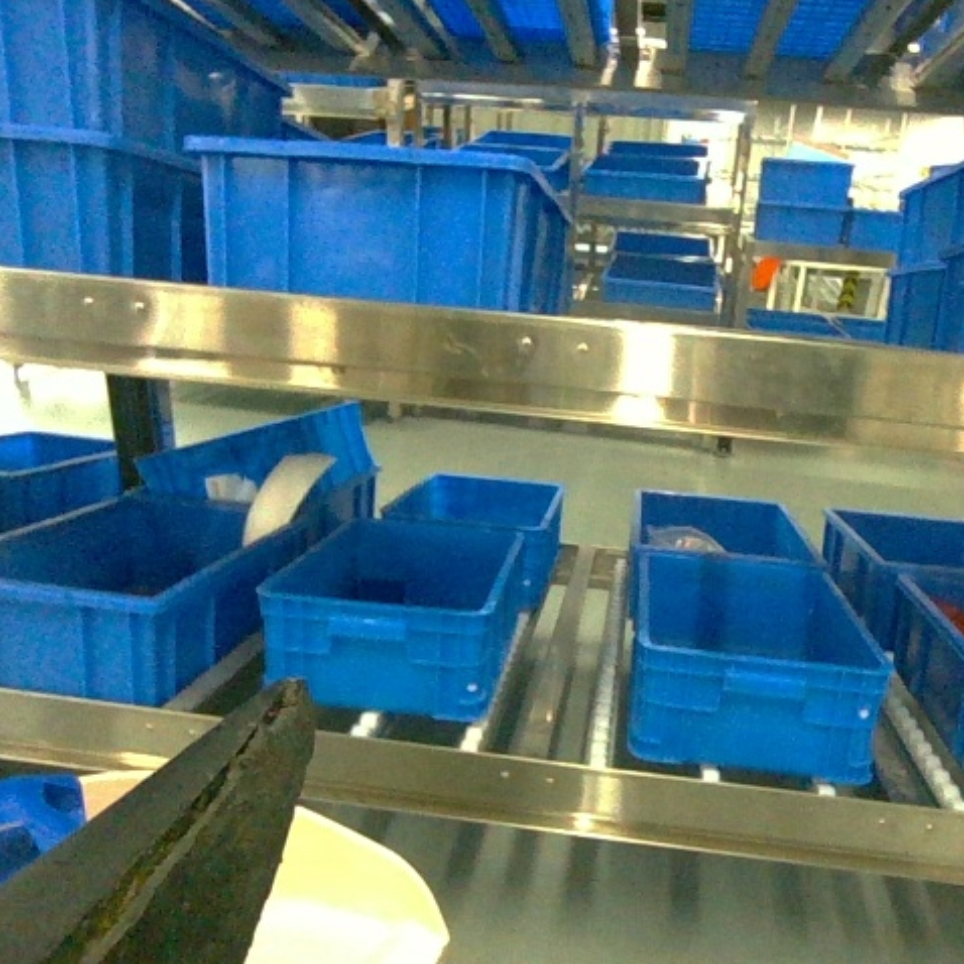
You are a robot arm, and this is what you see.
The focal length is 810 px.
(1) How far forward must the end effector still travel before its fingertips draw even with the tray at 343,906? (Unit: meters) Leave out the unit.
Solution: 0.117
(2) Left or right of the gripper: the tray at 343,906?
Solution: left
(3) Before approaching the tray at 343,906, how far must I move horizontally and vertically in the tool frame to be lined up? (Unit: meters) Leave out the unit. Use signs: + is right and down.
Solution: -0.105, 0.233
